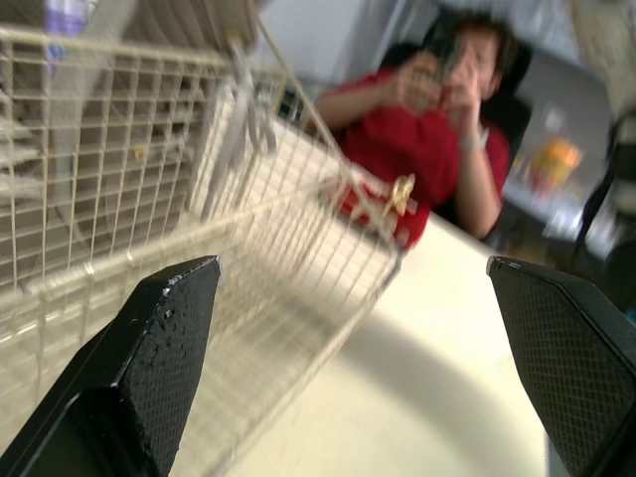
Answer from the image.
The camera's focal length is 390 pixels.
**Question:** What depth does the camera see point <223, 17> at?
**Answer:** about 7.7 inches

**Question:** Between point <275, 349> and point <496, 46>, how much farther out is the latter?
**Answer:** about 23.7 inches

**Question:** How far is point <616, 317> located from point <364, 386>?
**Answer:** about 10.7 inches

